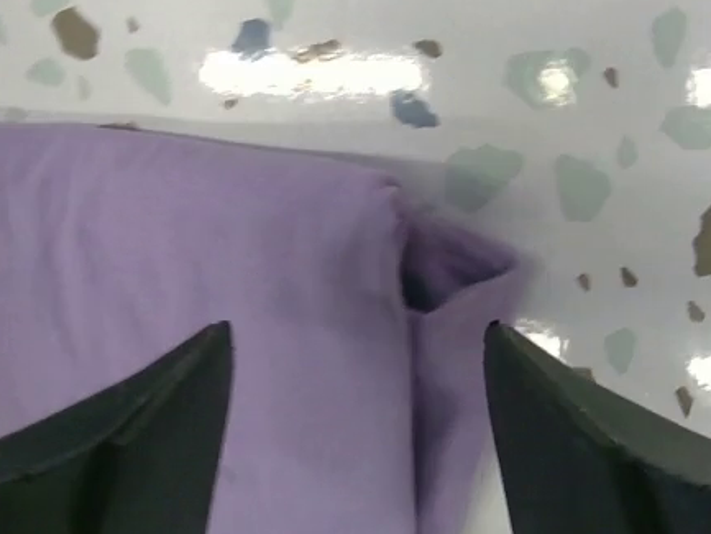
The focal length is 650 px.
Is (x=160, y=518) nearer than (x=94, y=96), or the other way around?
(x=160, y=518)

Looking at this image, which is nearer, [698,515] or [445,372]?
[698,515]

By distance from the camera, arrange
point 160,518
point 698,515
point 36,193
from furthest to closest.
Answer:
point 36,193, point 160,518, point 698,515

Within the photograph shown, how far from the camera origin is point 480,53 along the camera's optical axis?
7.04 inches

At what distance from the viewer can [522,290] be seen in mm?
192

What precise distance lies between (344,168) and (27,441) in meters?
0.12

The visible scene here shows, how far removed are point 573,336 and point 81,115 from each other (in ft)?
0.61

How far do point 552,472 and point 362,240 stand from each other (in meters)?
0.09

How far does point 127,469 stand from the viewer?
0.281ft

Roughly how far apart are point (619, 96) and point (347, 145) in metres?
0.08

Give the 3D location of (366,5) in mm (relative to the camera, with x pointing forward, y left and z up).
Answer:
(187, -3, 76)

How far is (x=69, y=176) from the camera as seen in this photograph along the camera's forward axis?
0.22m

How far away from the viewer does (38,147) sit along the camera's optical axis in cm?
22.4

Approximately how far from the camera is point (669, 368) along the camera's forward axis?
18.2 cm

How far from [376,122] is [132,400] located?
0.408 feet

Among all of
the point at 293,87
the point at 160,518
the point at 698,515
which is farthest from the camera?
the point at 293,87

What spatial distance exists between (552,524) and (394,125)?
0.13 m

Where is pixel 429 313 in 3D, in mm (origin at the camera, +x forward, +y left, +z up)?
(184, -21, -13)

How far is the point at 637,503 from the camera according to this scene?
6.7cm

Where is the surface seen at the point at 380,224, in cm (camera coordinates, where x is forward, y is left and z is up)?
(16.6, -0.6, 1.1)

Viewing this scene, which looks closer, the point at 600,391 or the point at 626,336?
the point at 600,391

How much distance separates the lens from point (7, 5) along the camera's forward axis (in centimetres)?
23.4

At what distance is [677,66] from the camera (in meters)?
0.16
